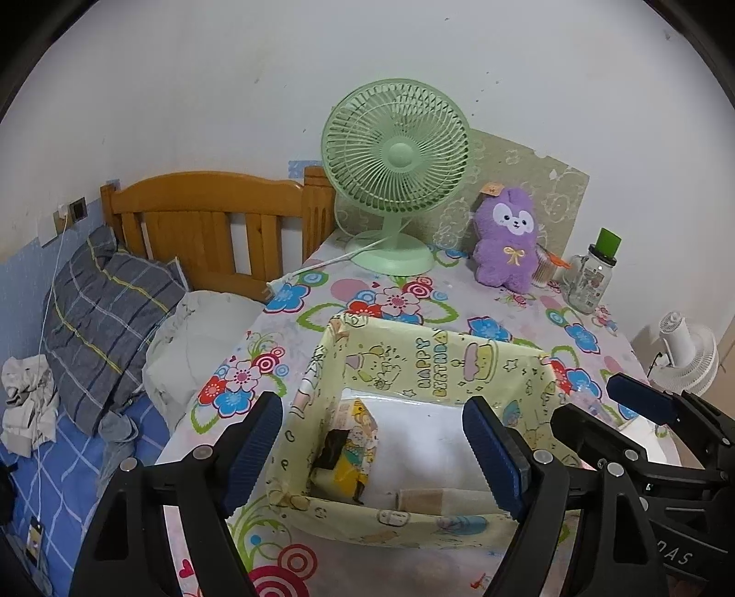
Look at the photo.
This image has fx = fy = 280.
What depth does the camera see the spot at pixel x=334, y=320 at? Reply in plain English. -> From where the picture was taken, the spot at pixel x=334, y=320 is about 8.7 in away.
How far is the spot at pixel x=255, y=309 from where the picture was taken? Reply in plain English. -> Seen from the camera, the spot at pixel x=255, y=309 lies at a depth of 19.3 in.
Is the spot at pixel x=395, y=112 in excess of 5 in from the lens? -> Yep.
